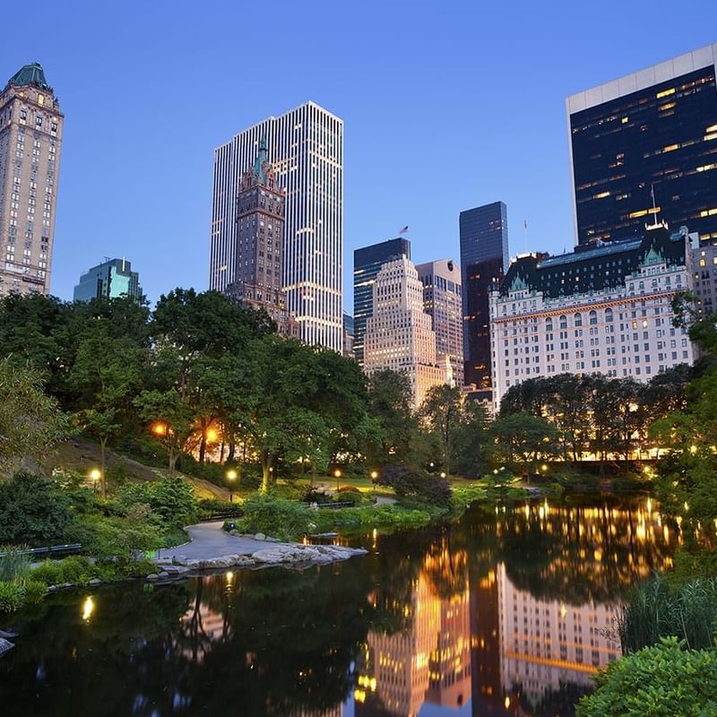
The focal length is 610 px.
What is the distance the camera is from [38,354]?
4134cm

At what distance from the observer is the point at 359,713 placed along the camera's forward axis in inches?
465

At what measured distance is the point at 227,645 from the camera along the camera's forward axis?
1507cm

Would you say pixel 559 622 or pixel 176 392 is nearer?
pixel 559 622

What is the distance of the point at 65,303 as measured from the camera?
53.4 m

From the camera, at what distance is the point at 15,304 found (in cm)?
5078

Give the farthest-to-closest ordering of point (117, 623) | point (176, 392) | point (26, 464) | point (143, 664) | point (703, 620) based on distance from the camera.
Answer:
point (176, 392) > point (26, 464) > point (117, 623) > point (143, 664) > point (703, 620)

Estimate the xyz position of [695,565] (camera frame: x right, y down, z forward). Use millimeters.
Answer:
(7845, 4816, 14188)

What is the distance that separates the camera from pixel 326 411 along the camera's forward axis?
4731cm

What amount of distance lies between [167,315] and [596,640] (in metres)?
41.8

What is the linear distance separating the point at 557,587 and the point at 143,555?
621 inches

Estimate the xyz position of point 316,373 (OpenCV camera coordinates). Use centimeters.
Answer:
(-308, 109, 4500)

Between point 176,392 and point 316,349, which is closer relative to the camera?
point 176,392

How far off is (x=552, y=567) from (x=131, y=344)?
33.6m

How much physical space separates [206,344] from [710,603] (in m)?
43.7

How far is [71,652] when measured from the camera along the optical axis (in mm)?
14133

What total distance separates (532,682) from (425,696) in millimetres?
2597

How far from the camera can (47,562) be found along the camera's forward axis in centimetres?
2061

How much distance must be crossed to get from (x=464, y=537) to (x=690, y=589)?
24.6 metres

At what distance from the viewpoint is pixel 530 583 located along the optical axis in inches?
922

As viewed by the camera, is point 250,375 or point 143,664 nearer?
point 143,664

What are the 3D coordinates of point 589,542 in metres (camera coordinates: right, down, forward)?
(12.50, 9.98, 32.97)

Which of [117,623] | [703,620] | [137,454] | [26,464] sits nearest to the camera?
[703,620]
